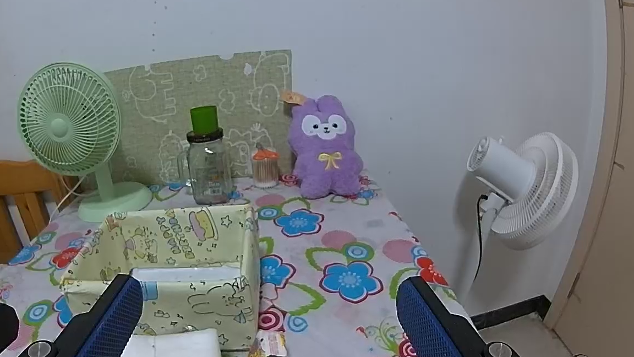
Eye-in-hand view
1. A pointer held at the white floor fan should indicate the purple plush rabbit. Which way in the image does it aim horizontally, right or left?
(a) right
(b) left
(b) left
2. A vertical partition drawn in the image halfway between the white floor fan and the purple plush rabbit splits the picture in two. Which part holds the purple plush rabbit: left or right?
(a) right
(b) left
(b) left
